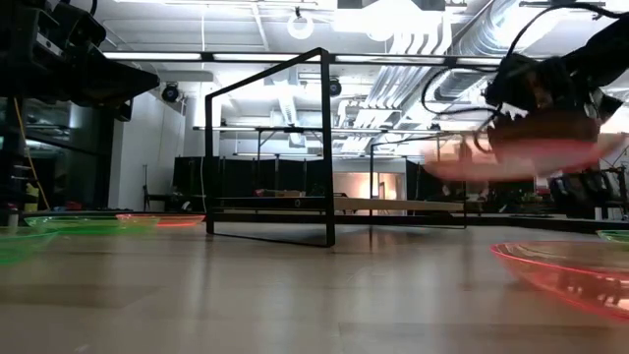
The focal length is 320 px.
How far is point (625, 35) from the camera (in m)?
0.387
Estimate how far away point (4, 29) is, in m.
0.367
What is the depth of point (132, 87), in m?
0.381
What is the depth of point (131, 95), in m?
0.400
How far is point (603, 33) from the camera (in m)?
0.404
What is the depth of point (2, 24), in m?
0.366
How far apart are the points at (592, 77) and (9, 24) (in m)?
0.724
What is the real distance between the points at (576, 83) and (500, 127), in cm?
11.7
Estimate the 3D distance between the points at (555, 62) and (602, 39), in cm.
13.3
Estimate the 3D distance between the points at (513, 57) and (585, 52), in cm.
8.3
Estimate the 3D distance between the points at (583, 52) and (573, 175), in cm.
15.6
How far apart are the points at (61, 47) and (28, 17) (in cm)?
6.7
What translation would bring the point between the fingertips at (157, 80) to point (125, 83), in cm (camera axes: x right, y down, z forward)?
-3.0, 0.8, -1.6
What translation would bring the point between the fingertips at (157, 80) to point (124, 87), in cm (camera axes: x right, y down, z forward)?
-3.1, 1.3, -1.7
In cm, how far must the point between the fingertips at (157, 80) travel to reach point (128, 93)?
4.0
